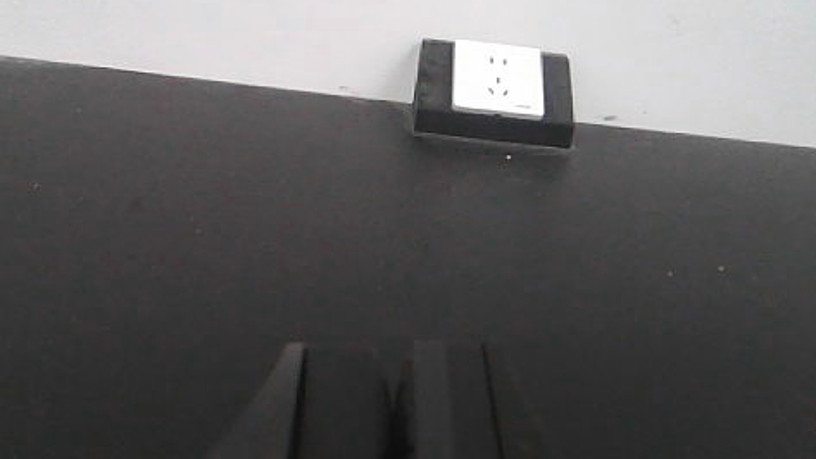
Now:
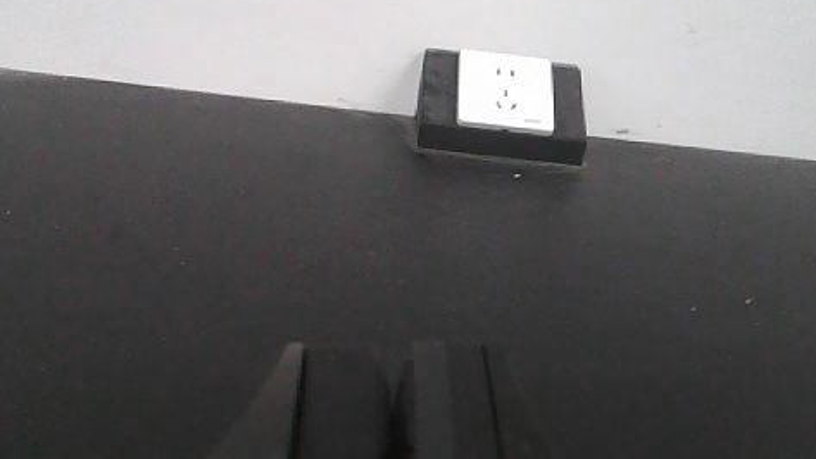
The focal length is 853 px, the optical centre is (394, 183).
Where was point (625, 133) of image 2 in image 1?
[611, 119]
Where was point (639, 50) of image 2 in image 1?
[624, 41]
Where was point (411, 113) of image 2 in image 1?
[408, 99]
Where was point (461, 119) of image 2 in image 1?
[456, 105]
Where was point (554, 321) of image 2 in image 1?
[539, 287]
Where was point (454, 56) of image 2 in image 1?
[449, 45]
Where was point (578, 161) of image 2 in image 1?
[567, 144]
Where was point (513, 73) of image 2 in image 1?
[505, 61]
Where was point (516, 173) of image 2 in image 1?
[507, 155]
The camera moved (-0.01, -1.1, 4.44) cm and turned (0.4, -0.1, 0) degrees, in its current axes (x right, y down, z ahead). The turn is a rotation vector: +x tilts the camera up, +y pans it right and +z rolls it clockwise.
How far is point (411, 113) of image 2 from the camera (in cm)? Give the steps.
Match in image 1: (408, 99)
Lens distortion: small
Corrected for the turn = (408, 99) rotated by (-0.4, 0.1, 0) degrees = (409, 105)
Parallax in y = 105 - 113 = -8 px, too small to triangulate
Depth ≈ 81.6 cm
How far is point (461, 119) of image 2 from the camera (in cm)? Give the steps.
Match in image 1: (456, 105)
Lens distortion: small
Corrected for the turn = (456, 105) rotated by (-0.4, 0.1, 0) degrees = (457, 111)
Parallax in y = 111 - 119 = -8 px, too small to triangulate
Depth ≈ 73.1 cm
